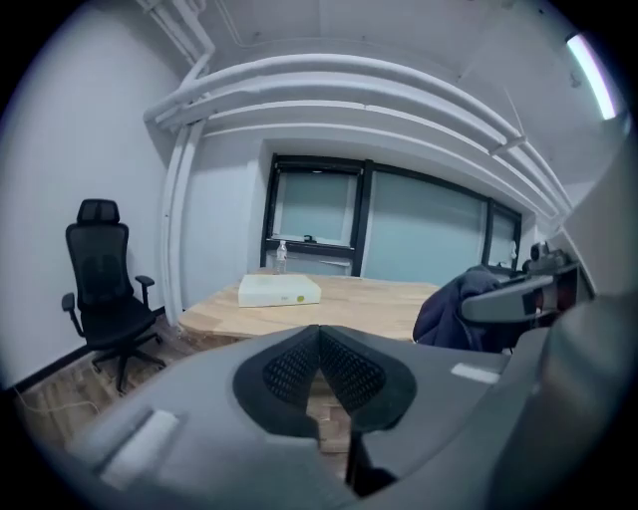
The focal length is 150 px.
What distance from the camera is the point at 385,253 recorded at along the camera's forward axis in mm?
1424

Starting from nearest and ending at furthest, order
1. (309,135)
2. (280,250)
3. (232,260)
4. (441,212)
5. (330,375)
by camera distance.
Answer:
(330,375) → (280,250) → (309,135) → (232,260) → (441,212)

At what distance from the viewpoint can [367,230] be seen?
55.71 inches

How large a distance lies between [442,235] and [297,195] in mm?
1602

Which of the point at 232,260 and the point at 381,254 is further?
the point at 381,254

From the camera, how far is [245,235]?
1148mm

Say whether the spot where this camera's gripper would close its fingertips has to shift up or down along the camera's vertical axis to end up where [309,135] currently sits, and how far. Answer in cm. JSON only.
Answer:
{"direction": "up", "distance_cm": 98.9}

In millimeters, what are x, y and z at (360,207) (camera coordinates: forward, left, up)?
(1331, -389, 403)

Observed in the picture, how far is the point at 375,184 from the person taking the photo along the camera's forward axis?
137.2 centimetres

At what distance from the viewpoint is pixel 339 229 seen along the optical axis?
1.454 meters

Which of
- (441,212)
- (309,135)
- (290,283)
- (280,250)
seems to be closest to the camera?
(290,283)

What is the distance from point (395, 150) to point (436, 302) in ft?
4.352

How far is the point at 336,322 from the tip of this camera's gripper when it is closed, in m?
0.427

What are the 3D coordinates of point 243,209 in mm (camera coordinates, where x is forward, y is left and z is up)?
(1130, 605, 339)

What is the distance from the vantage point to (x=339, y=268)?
4.827 feet

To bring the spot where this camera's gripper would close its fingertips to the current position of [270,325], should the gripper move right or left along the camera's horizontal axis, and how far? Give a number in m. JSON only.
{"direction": "left", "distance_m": 0.158}

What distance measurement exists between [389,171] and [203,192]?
180.8 cm

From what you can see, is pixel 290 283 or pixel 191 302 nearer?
pixel 290 283

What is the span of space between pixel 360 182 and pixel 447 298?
1.414m

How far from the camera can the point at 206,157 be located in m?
1.130

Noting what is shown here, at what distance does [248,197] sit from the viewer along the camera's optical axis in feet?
3.673

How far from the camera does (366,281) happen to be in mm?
1021

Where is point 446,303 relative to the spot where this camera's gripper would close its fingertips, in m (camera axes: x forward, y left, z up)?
(0.037, -0.149, -0.011)

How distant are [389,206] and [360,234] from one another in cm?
43.4

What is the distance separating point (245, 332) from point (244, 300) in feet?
0.508

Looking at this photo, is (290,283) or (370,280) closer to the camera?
(290,283)

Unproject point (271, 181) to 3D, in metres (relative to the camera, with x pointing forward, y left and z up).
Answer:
(1.369, 0.457, 0.685)
